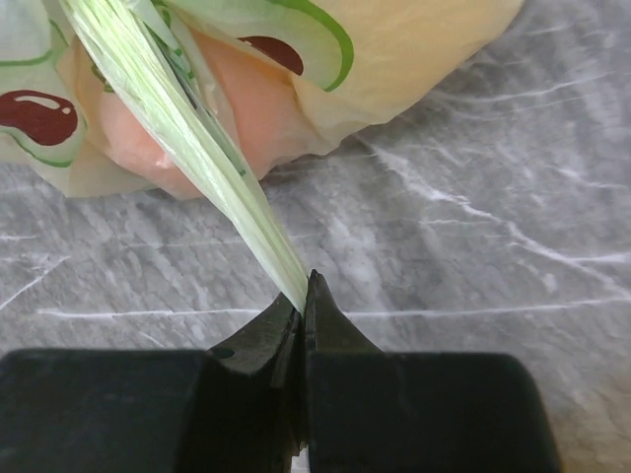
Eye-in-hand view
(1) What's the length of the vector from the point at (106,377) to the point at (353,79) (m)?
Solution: 0.12 m.
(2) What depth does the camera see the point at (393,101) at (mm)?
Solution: 144 mm.
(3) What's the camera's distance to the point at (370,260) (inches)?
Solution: 8 in.
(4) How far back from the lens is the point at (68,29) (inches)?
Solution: 4 in.
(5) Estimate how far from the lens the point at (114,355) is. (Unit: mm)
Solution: 34 mm.
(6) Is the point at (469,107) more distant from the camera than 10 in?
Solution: No.
